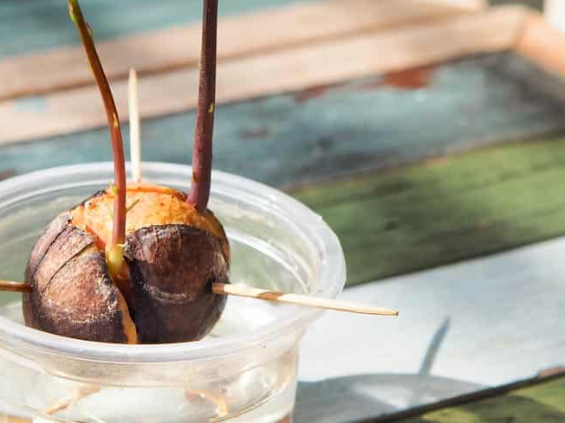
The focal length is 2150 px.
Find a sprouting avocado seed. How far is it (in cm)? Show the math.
Location: (145, 278)
Edges: (29, 284), (229, 257)
Size in pixels = √((229 - 29)² + (284 - 257)²) = 202 px
Physical size ≈ 4.0 cm
Depth = focal length · physical size / size in pixels = 2150 · 4.0 / 202 = 42.6 cm
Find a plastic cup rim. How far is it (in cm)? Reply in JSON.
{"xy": [139, 352], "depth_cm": 40.9}
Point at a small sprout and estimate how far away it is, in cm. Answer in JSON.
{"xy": [167, 219], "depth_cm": 43.1}
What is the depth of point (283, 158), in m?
0.61
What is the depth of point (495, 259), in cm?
55.1
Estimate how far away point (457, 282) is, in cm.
53.9
